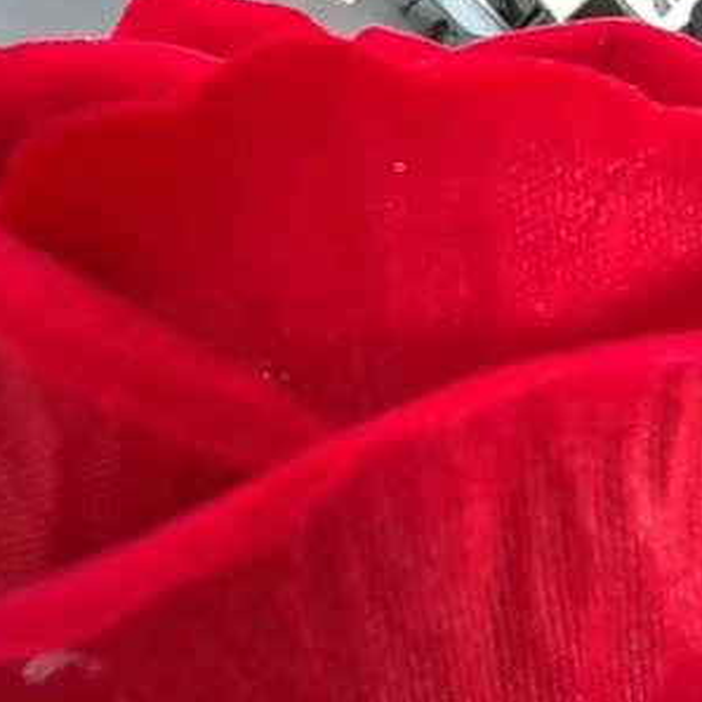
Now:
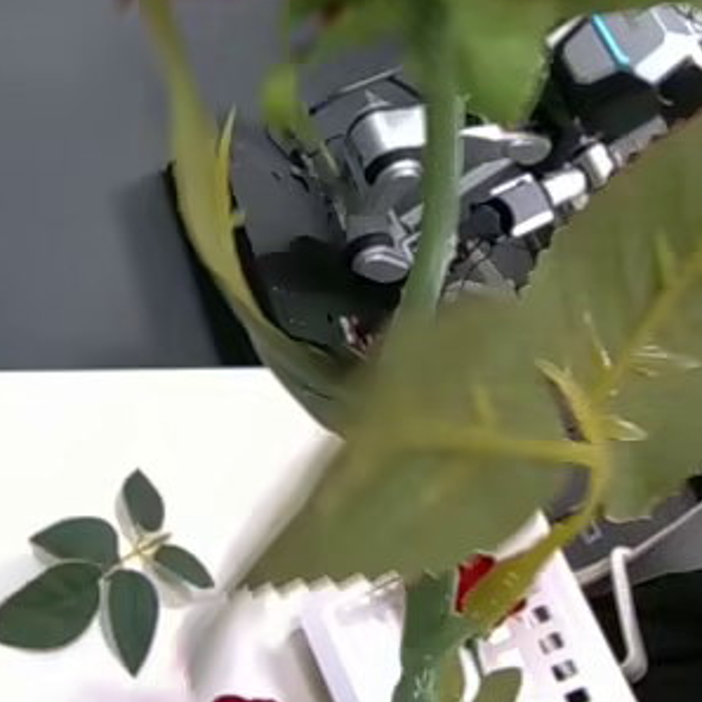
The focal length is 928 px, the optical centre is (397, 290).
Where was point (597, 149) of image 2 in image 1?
out of view
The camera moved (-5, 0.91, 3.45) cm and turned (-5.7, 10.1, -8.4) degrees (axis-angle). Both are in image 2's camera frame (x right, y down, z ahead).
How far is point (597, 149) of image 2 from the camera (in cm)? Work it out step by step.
In image 1: out of view, so can't triangulate
Depth by eye ≈ 201.3 cm
